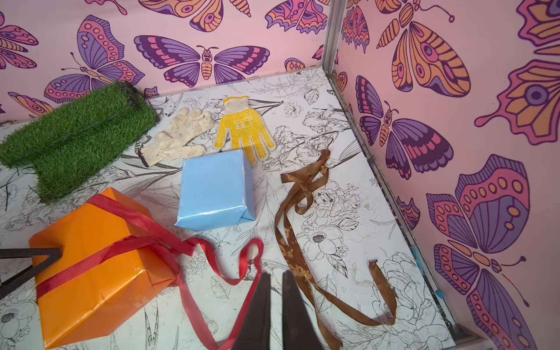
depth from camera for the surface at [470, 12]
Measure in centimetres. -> 25.6 centimetres
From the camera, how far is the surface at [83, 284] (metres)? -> 0.294 metres
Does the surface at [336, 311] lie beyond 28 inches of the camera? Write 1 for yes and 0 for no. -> 0
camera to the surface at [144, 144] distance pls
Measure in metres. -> 0.553 metres
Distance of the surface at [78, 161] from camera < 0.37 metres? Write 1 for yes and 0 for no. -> 0
